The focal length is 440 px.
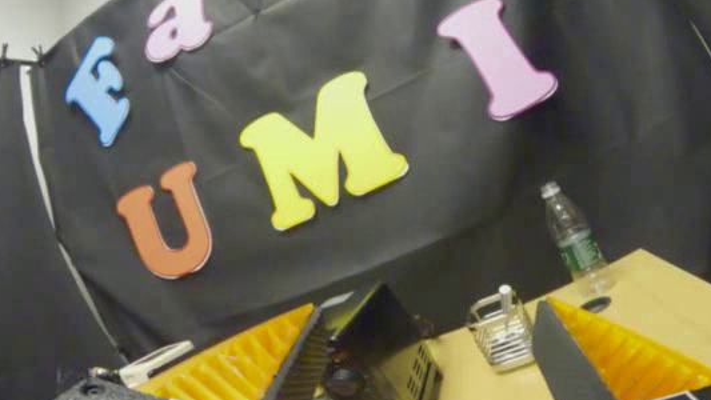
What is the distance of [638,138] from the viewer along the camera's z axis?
2.483 ft

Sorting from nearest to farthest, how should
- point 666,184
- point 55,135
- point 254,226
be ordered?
point 666,184
point 254,226
point 55,135

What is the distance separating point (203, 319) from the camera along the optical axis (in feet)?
3.45

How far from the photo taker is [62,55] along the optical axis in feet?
3.94

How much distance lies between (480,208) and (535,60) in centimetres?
39.2

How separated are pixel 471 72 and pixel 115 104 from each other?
1.04m

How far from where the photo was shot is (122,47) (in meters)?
1.15

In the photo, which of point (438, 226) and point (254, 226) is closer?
point (438, 226)

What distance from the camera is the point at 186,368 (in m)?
0.11

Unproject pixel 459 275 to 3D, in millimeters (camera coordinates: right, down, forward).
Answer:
(218, 189, 897)

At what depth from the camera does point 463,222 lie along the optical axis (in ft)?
2.91

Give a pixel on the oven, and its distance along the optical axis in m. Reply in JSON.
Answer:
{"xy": [378, 372], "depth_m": 0.425}

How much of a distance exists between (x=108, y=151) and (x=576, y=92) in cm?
129.1

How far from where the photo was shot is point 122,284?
110.0 cm

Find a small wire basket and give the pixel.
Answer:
[502, 332]

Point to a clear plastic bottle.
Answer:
(574, 239)

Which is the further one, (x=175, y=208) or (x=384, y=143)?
(x=175, y=208)

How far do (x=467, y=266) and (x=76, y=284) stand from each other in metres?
1.15

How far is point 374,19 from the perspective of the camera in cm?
96.3

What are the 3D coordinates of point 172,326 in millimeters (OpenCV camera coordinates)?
(-512, 406, 1066)
